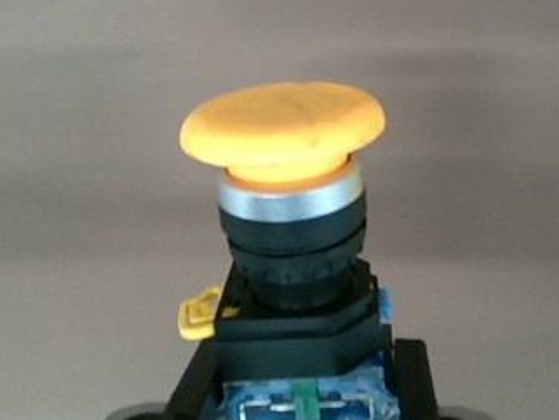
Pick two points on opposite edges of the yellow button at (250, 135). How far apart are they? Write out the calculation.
Physical size ≈ 4.0 cm
Opposite edges: (180, 135), (378, 135)
Size in pixels = 378 - 180 = 198 px
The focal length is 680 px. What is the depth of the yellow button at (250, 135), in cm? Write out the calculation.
Distance = focal length × physical size / size in pixels = 680 × 4.0 / 198 = 13.7 cm
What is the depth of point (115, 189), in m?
0.255
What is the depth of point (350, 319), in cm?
13.6
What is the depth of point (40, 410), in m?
0.289
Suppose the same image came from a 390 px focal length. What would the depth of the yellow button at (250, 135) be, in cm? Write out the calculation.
Distance = focal length × physical size / size in pixels = 390 × 4.0 / 198 = 7.9 cm
